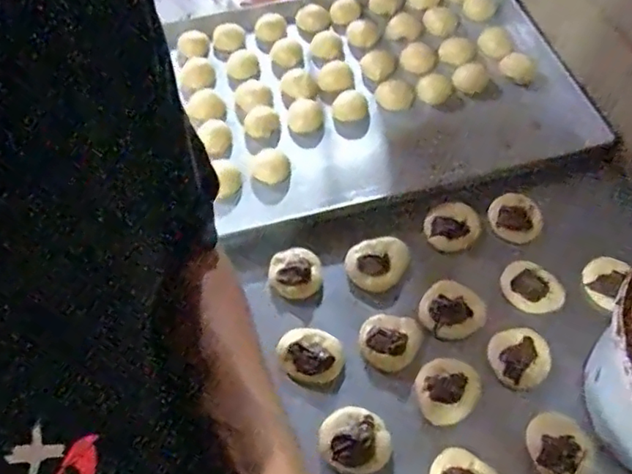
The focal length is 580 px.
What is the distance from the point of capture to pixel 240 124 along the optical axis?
883 mm

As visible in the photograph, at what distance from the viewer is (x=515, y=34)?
36.85 inches

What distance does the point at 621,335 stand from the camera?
508 millimetres

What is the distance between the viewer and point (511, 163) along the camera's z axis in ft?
2.637

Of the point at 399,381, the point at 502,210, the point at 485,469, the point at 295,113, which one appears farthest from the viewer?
the point at 295,113

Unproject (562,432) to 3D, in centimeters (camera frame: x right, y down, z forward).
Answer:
(25.3, 20.0, 58.6)

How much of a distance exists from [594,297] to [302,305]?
1.160 ft

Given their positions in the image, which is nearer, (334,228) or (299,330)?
(299,330)

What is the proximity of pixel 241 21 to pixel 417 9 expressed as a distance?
30.7 cm

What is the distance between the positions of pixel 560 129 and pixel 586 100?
0.175 feet

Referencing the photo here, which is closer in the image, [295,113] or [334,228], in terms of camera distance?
[334,228]

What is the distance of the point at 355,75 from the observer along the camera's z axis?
3.017 ft

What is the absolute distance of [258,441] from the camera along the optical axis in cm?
32.7

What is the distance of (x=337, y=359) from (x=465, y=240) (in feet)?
0.753

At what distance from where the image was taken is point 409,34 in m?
0.974

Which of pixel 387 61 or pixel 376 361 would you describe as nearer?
pixel 376 361

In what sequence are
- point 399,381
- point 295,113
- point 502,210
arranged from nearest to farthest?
point 399,381 → point 502,210 → point 295,113

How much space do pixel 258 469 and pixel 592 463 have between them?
0.418 metres

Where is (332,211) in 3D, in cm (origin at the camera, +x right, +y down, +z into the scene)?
(2.1, -3.4, 76.6)

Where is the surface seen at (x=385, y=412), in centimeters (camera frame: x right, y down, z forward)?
(7.5, 19.1, 62.4)

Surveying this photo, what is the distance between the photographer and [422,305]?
0.686m

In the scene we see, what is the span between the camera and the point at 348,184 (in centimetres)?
78.5

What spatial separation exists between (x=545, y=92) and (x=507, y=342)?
42.2 centimetres
